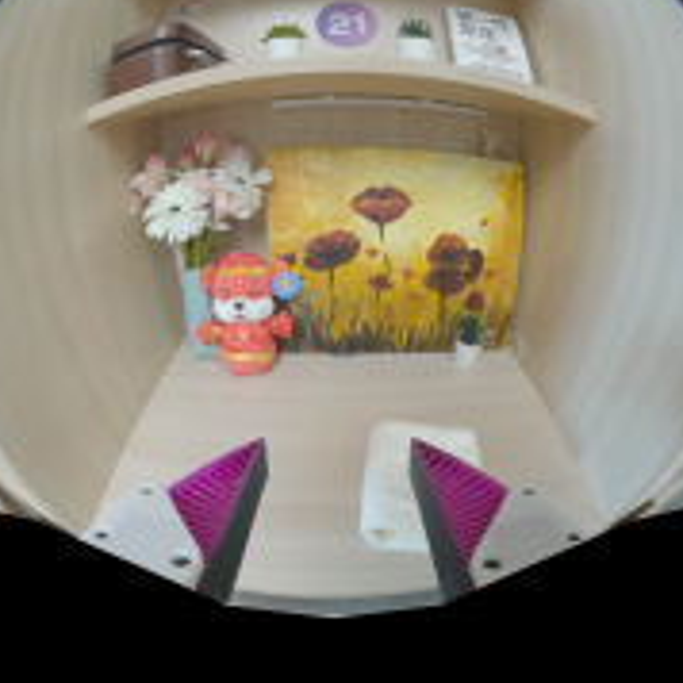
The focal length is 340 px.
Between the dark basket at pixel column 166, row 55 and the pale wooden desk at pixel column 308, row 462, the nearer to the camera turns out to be the dark basket.
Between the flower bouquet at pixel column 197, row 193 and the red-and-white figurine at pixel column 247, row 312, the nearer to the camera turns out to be the flower bouquet.
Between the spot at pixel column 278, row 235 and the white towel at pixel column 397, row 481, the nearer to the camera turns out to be the white towel at pixel column 397, row 481.
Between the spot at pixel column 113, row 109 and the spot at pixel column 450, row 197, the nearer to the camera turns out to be the spot at pixel column 113, row 109.
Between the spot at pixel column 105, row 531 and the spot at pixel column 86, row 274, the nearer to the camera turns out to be the spot at pixel column 105, row 531.
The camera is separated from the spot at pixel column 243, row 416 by 54cm.
